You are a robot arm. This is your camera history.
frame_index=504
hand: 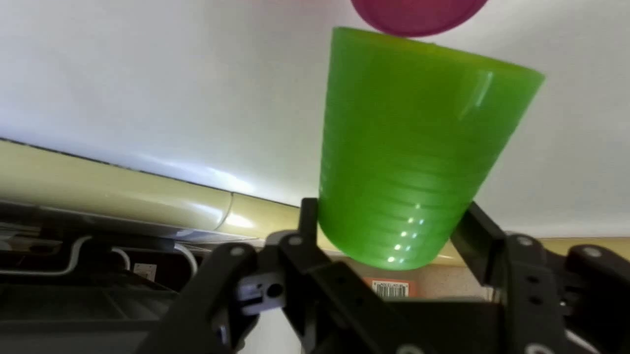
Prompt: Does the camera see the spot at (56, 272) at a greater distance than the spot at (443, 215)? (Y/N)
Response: Y

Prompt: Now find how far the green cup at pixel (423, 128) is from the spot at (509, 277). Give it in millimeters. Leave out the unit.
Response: 45

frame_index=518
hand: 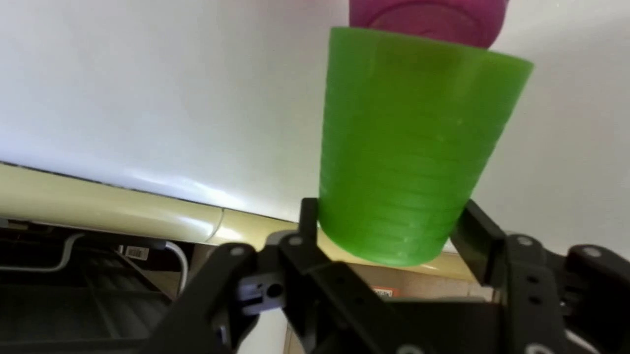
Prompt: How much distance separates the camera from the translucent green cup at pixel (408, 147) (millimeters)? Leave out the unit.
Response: 99

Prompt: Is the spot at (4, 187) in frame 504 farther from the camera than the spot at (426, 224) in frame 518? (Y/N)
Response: Y

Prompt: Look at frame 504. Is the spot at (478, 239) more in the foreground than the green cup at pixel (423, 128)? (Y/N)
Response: N

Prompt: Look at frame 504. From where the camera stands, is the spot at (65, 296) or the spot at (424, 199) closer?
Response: spot at (424, 199)

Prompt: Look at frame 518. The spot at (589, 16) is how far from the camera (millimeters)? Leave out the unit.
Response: 203

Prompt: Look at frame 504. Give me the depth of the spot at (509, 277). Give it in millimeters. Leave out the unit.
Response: 94

